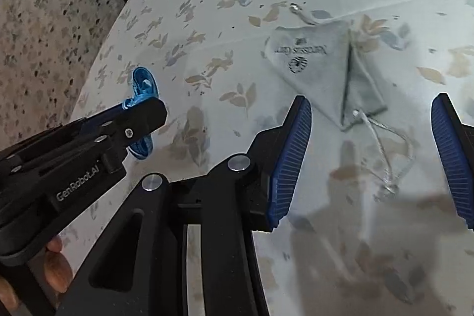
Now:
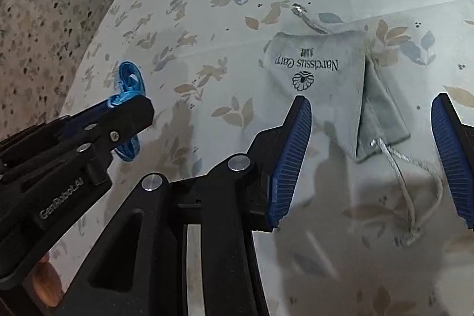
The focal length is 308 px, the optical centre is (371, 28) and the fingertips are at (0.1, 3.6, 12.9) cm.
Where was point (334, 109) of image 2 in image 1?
[322, 86]
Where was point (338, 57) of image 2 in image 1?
[326, 43]
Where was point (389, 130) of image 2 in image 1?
[368, 102]
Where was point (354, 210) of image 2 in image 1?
[339, 171]
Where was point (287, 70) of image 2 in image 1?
[284, 57]
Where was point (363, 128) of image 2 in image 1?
[347, 101]
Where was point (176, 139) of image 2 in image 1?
[187, 122]
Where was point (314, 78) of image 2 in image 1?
[307, 62]
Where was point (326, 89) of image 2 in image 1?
[316, 71]
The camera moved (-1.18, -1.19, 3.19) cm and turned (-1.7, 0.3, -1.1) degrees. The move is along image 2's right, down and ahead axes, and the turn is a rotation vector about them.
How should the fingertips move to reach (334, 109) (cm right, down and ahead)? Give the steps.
Same point in image 1: (322, 86)
Lens distortion: small
With the camera's turn undone = (322, 86) rotated by (1.7, -0.3, 1.1) degrees = (320, 76)
Parallax in y = 76 − 109 = -33 px
Pixels from centre = 76 − 28 = 48 px
Depth = (focal length × move down − pixels from centre × move ahead) / parallax = (308 × (-1.19) − 48 × 3.19) / (-33) = (-366.52 − 153.12) / (-33) = -519.64 / (-33) = 15.7 cm
Right of the camera ≈ -2.0 cm
Down from the camera ≈ 4.3 cm
Offset = (right, down, depth) − fingertips = (-2.0, 4.3, 15.7) − (0.1, 3.6, 12.9) = (-2.1, 0.7, 2.8) cm
Between the fingers? no
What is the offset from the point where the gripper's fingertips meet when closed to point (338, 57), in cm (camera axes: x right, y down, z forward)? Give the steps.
Same point in image 1: (326, 43)
Lens distortion: small
With the camera's turn undone = (326, 43) rotated by (1.7, -0.3, 1.1) degrees = (324, 33)
Parallax in y = 33 − 57 = -24 px
Pixels from centre = 33 − 28 = 5 px
Depth = (focal length × move down − pixels from centre × move ahead) / parallax = (308 × (-1.19) − 5 × 3.19) / (-24) = (-366.52 − 15.95) / (-24) = -382.47 / (-24) = 15.9 cm
Right of the camera = (x − centre x) × depth / focal length = (338 − 371) × 15.9 / 308 = -1.7 cm
Down from the camera = (y − centre y) × depth / focal length = (57 − 28) × 15.9 / 308 = 1.5 cm
Offset = (right, down, depth) − fingertips = (-1.7, 1.5, 15.9) − (0.1, 3.6, 12.9) = (-1.8, -2.1, 3.0) cm
Between the fingers? no
